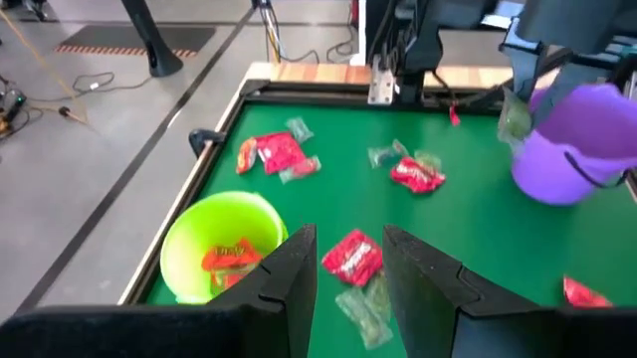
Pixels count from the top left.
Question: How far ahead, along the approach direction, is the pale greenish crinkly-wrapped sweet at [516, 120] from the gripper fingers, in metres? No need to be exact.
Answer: 0.16 m

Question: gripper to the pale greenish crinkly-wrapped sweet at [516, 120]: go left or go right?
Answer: Right

